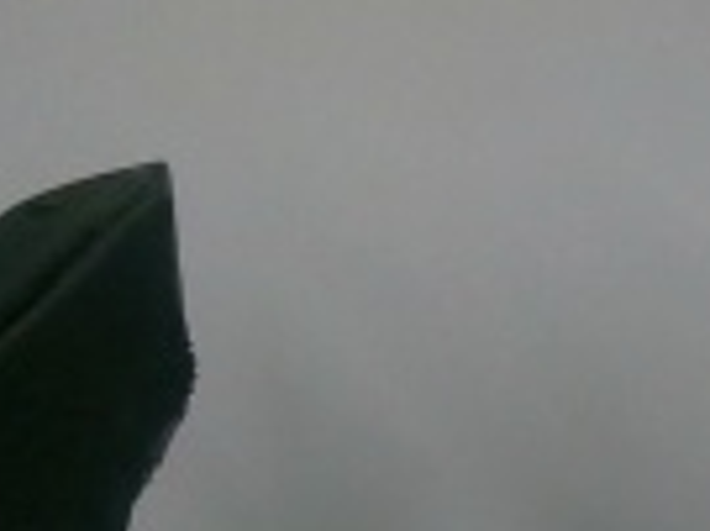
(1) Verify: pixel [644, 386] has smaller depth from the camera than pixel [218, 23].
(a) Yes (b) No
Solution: a
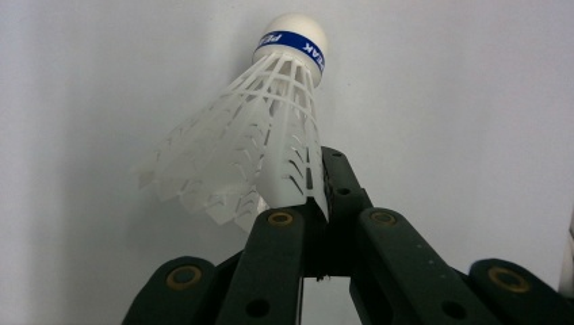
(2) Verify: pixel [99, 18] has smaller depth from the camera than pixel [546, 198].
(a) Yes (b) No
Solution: a
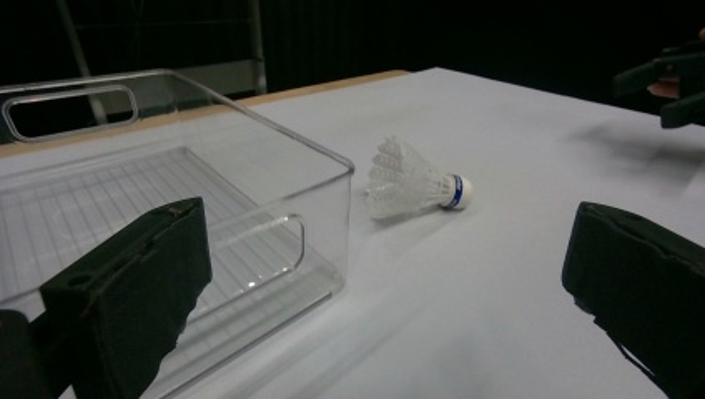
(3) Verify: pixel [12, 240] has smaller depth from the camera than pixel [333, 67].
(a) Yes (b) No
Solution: a
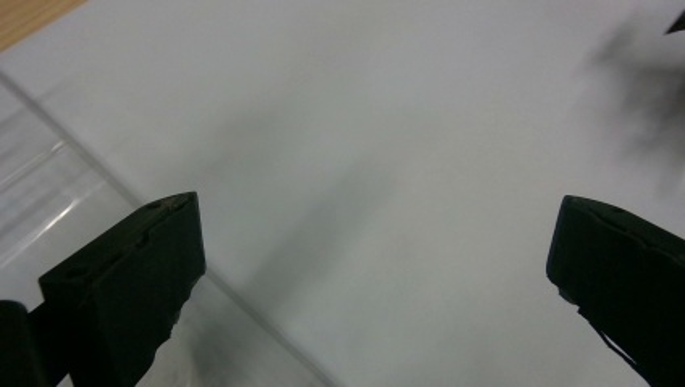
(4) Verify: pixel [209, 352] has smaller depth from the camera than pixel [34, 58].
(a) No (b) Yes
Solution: b
